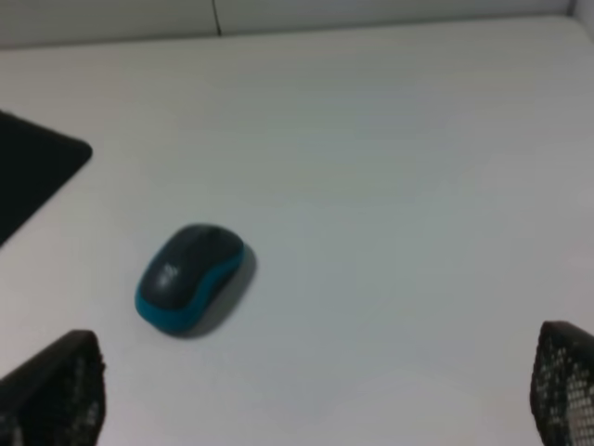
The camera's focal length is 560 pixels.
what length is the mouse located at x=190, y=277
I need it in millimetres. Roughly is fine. 92mm
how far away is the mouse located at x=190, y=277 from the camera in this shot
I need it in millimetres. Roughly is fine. 402mm
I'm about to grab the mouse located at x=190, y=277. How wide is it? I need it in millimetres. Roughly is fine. 54mm
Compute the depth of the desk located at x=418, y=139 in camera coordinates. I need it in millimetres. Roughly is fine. 556mm
